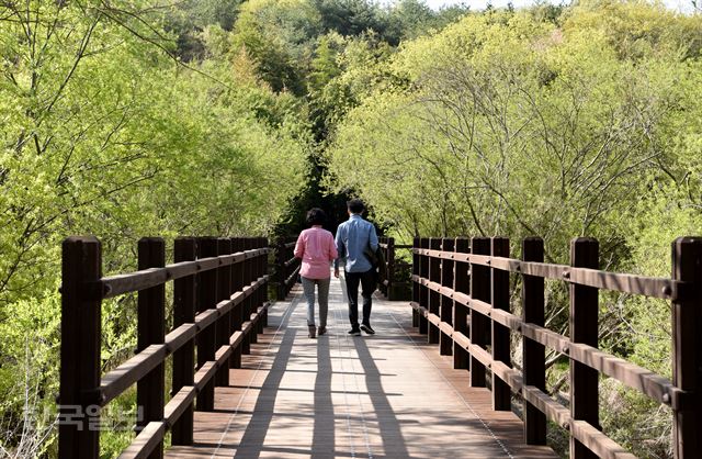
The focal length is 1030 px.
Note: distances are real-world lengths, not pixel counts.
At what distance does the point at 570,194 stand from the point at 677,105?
22.5 ft

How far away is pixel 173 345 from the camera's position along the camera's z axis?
18.0ft

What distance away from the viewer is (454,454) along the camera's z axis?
631 cm

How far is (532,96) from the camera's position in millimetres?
18875

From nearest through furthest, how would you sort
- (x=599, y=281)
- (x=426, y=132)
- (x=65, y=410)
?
(x=65, y=410) → (x=599, y=281) → (x=426, y=132)

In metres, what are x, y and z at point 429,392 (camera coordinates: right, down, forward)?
(0.68, 1.40, 8.90)

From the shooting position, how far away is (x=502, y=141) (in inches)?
717

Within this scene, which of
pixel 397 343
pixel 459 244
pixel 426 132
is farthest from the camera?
pixel 426 132

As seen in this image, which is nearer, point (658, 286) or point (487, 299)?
point (658, 286)

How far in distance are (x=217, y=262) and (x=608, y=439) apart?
398 cm

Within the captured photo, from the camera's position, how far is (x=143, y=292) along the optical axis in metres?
5.06

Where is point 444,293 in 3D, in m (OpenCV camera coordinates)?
(0.99, 0.68, 10.89)

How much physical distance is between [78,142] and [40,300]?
3931mm

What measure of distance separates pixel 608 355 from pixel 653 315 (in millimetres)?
11558

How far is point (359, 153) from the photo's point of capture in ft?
111

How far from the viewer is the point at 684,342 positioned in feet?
11.7

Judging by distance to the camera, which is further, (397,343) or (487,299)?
(397,343)

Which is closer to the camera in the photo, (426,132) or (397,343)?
(397,343)

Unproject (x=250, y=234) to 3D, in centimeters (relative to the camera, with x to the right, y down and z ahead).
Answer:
(-373, 18, 3841)

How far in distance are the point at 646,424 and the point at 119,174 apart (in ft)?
30.4

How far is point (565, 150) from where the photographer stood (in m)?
17.5

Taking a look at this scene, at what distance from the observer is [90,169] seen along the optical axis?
1556cm

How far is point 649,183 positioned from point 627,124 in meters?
3.84
